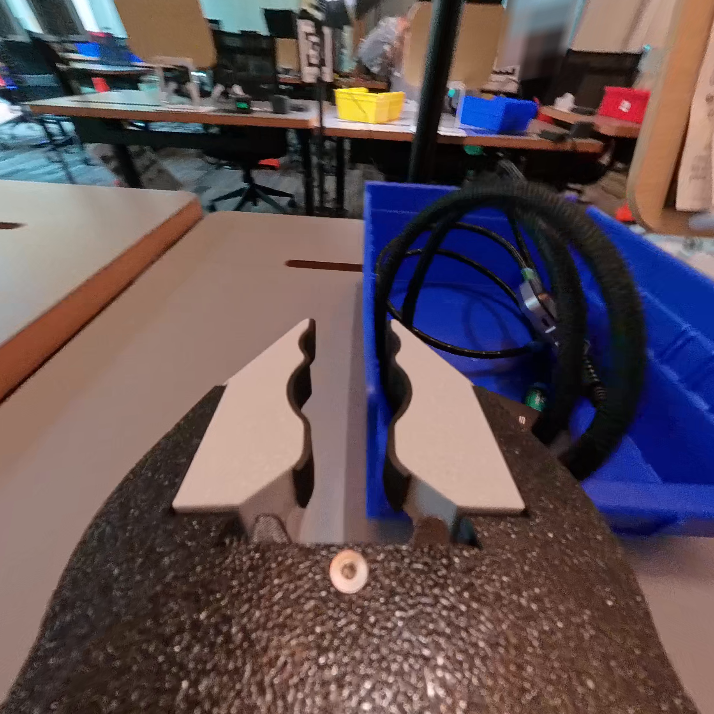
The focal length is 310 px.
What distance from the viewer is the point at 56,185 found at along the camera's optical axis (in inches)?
19.08

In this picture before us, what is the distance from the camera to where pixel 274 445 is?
0.076m

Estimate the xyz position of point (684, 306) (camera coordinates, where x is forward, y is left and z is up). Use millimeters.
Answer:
(204, -210, 32)

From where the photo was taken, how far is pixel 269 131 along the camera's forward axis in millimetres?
1387

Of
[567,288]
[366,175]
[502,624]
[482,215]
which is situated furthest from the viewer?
[366,175]

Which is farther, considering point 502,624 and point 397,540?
point 397,540

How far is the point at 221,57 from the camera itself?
7.224 ft

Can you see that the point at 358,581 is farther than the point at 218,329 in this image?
No

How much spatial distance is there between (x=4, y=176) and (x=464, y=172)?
3883 millimetres

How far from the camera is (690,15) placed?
25.5cm

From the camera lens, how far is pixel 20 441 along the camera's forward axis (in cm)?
20.1

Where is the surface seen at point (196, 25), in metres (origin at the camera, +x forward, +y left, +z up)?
(1.171, 0.606, 1.253)

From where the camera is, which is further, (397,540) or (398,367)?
(397,540)

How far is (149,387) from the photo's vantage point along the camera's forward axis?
240 mm

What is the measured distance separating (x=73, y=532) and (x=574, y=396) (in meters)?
0.244

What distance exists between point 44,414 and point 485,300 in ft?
1.310

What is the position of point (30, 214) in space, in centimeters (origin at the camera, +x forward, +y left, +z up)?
(40.2, 42.6, 18.6)

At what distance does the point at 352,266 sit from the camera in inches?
15.93

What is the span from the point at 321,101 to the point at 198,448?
155.9 centimetres

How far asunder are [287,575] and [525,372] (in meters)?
0.273

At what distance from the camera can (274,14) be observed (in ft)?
8.307

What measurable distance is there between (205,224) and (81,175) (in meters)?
3.664

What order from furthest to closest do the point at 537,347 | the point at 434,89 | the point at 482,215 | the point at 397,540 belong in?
1. the point at 434,89
2. the point at 482,215
3. the point at 537,347
4. the point at 397,540
